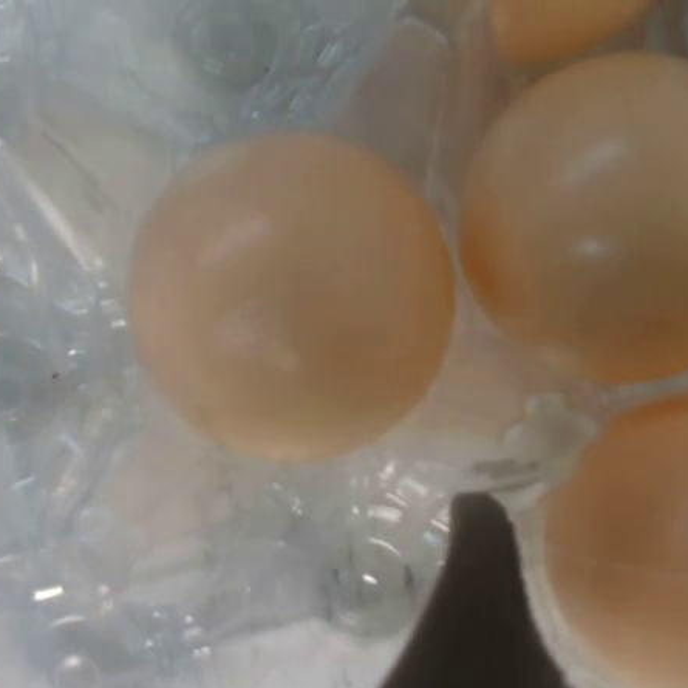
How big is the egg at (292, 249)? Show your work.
Real size ≈ 4.2 cm
Opposite edges: (292, 135), (292, 461)
Size in the image = 461 − 135 = 326 px
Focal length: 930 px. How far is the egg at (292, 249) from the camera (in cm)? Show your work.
Depth = focal length × real size ÷ size in the image = 930 × 4.2 ÷ 326 = 12.0 cm
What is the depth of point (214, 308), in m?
0.11
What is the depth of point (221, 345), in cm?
11.1
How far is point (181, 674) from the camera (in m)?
0.17
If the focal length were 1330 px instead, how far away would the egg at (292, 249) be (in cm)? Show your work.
Depth = focal length × real size ÷ size in the image = 1330 × 4.2 ÷ 326 = 17.1 cm
